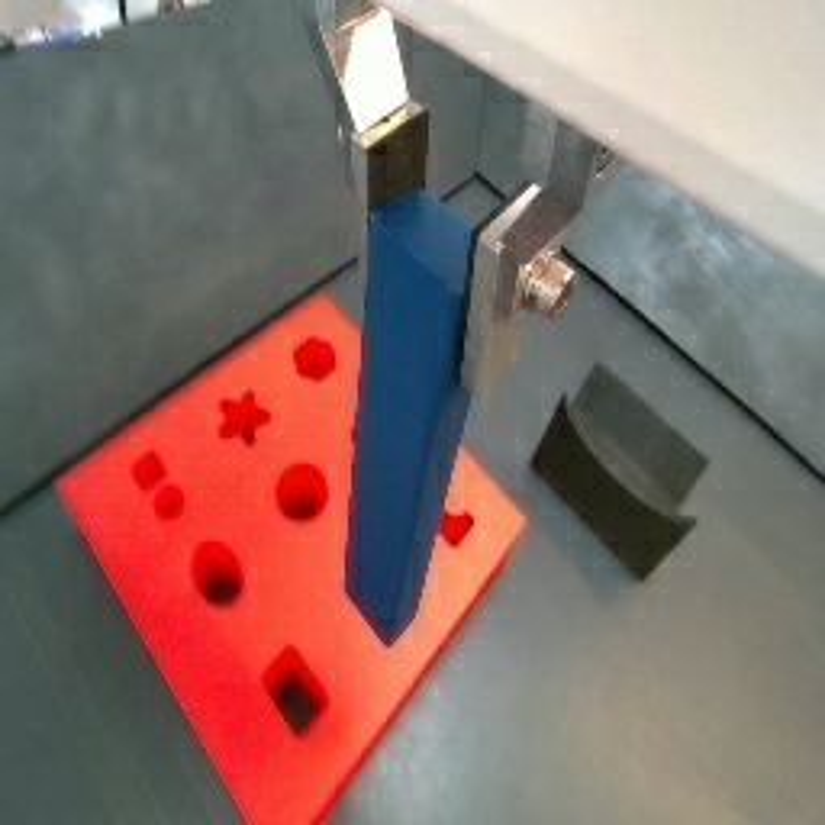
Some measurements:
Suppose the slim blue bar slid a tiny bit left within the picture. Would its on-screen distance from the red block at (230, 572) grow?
No.
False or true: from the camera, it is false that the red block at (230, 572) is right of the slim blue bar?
True.
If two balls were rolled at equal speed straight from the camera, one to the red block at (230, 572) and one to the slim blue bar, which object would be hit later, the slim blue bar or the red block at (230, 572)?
The red block.
